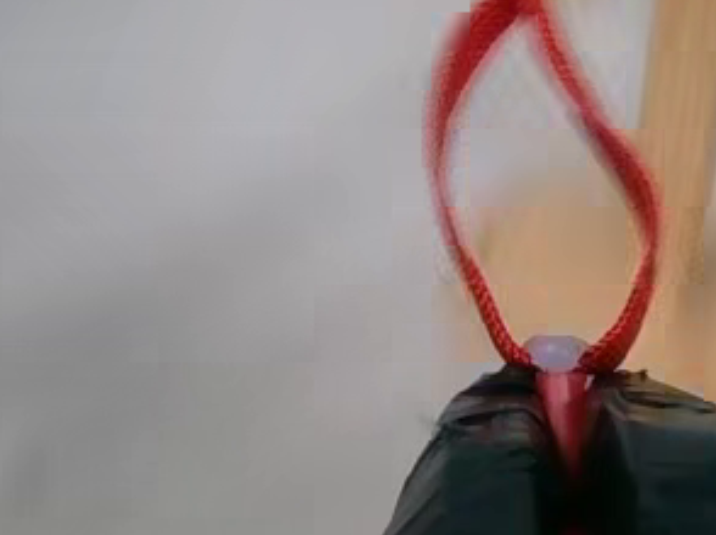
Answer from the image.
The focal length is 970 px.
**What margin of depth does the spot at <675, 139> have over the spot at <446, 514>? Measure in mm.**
175

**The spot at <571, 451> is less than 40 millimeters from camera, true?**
No.

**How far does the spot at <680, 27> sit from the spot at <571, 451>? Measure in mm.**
167

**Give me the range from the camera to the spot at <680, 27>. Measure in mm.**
224

